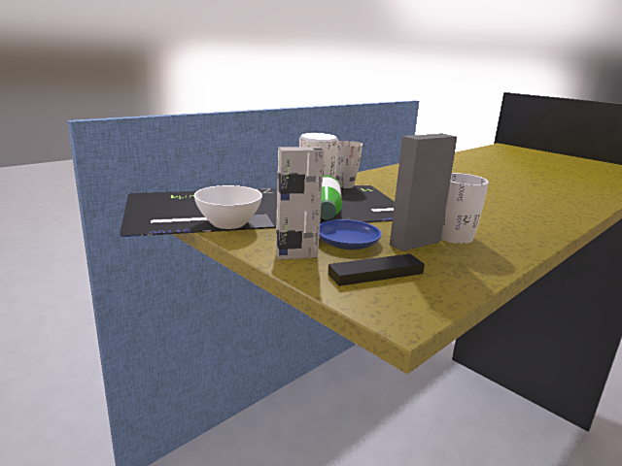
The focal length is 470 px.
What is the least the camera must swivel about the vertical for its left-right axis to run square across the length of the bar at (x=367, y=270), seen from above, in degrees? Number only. 67
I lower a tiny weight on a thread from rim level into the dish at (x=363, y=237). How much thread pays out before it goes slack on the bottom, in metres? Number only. 0.013
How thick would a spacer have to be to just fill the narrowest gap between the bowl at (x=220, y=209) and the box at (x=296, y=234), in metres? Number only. 0.079
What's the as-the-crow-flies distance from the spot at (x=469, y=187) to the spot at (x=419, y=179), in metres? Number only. 0.089
